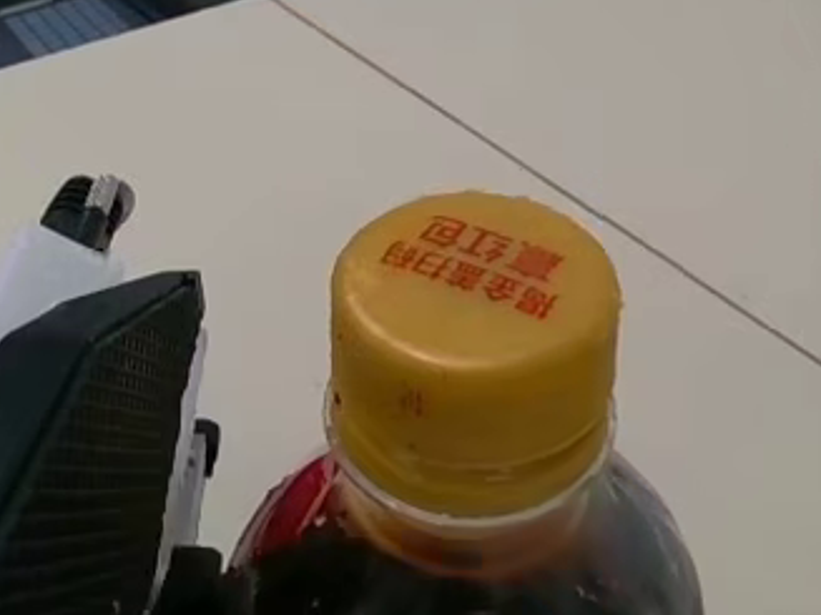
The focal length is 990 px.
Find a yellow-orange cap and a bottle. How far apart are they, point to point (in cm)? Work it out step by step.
Yellow-orange cap: pixel (473, 297), depth ≈ 8.7 cm
Bottle: pixel (468, 611), depth ≈ 9.9 cm
Difference in the image plane ≈ 3.2 cm
Depth difference = 9.9 - 8.7 = 1.2 cm
Straight-line distance = sqrt(difference in the image plane^2 + depth difference^2) = sqrt(3.2^2 + 1.2^2) = 3.4 cm
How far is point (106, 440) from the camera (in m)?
0.076
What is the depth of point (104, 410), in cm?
7.6
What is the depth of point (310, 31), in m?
0.612
